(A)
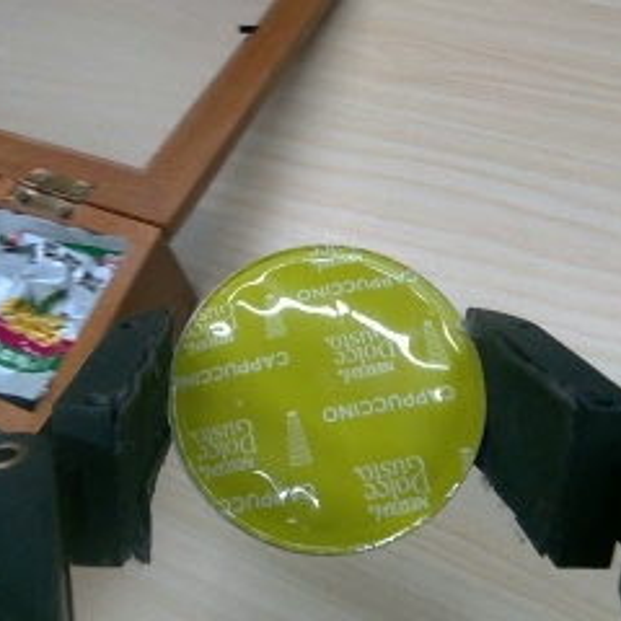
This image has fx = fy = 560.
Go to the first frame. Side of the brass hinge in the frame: left.
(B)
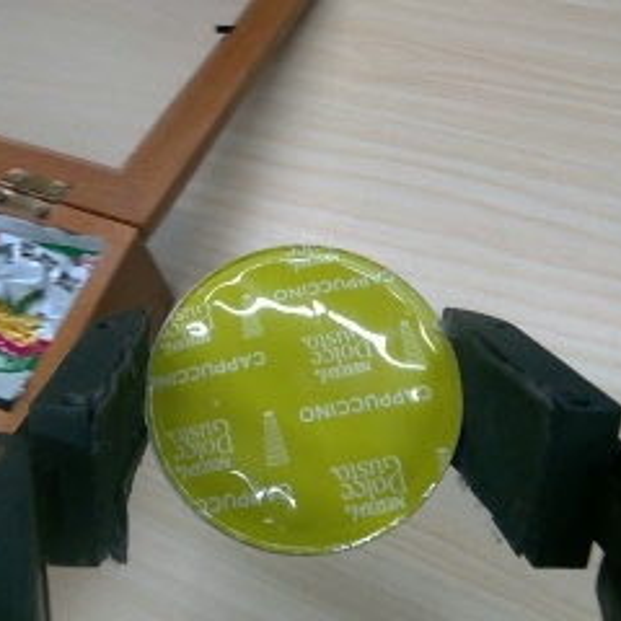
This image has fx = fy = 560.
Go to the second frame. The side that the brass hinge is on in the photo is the left.
